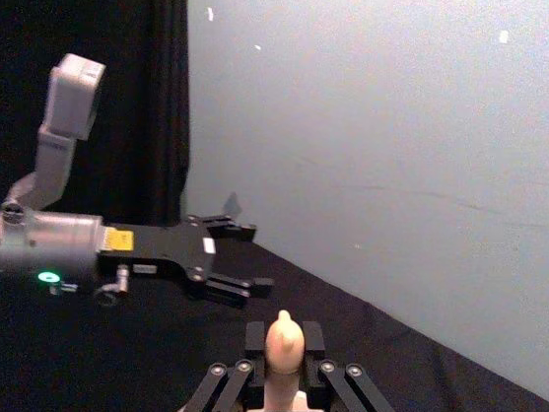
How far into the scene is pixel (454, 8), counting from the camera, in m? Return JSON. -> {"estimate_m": 0.45}
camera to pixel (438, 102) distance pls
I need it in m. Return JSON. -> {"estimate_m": 0.47}
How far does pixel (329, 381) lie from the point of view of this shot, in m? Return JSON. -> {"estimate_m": 0.13}
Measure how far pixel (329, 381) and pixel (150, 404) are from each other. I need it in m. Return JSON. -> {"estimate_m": 0.29}
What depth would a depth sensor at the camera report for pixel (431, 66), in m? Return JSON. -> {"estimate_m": 0.47}
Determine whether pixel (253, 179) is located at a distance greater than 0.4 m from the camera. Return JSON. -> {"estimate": true}
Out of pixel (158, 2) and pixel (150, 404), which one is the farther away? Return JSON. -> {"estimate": "pixel (158, 2)"}
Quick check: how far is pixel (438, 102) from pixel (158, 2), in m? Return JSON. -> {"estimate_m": 0.71}
